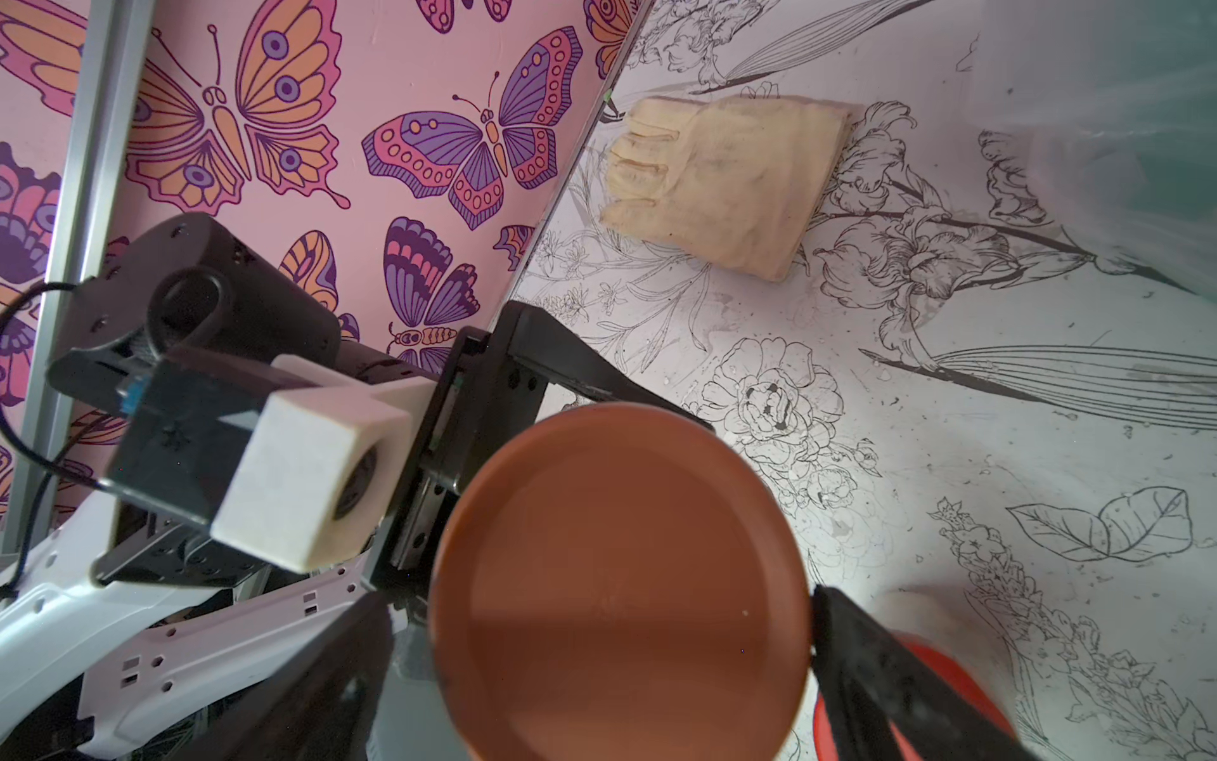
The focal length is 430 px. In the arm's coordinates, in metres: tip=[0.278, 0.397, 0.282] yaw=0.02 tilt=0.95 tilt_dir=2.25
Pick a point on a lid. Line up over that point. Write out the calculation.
Lid: pixel (618, 586)
Where the gripper would land: (600, 617)
Error right in the picture ≈ 0.008 m
Error up in the picture ≈ 0.007 m
Picture right, in the arm's axes = (cos(yaw), sin(yaw)) = (cos(0.02), sin(0.02)) = (1.000, 0.020)
Picture up, in the arm's axes = (-sin(yaw), cos(yaw)) = (-0.020, 1.000)
Move = error right × picture right + error up × picture up = 0.008 × (1.000, 0.020) + 0.007 × (-0.020, 1.000) = (0.008, 0.007) m
Goal = tip + move = (0.278, 0.397) + (0.008, 0.007) = (0.286, 0.404) m
Distance to move = √(0.008² + 0.007²) = 0.011 m
Already lined up (within 0.02 m)? 0.011 < 0.02, so yes
